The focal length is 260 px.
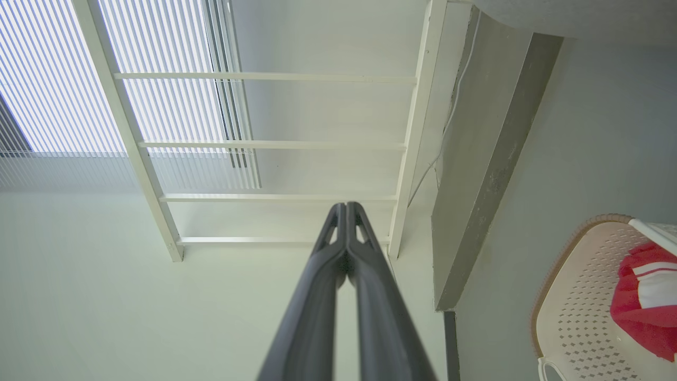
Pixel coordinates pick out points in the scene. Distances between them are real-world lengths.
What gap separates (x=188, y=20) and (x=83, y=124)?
0.72 m

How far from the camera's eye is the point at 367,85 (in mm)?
924

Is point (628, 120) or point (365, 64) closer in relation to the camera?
point (628, 120)

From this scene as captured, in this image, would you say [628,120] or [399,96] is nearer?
[628,120]

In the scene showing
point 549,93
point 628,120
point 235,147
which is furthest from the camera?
point 235,147

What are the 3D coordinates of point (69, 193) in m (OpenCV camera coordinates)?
(-1.173, 0.026, 1.072)

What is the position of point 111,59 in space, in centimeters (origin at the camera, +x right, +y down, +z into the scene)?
(-59.8, -33.9, 65.4)

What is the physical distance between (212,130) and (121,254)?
2.113ft

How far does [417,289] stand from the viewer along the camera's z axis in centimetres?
101.2

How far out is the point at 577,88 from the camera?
495mm

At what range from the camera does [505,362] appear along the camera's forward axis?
0.69 metres

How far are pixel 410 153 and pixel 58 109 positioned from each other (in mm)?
1375

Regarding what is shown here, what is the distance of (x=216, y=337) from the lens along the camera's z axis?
0.92 m

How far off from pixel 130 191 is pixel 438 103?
130.8 centimetres

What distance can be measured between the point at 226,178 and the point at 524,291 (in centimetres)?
108.2

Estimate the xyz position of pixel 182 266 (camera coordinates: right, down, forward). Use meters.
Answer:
(-0.612, 0.309, 0.998)

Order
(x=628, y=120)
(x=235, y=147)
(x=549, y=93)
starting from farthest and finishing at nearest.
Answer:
1. (x=235, y=147)
2. (x=549, y=93)
3. (x=628, y=120)

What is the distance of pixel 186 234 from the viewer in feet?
3.34

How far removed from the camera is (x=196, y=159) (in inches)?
40.64

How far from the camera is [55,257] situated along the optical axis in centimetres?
98.9

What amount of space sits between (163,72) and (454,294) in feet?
3.88

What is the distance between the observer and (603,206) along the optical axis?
0.44 m
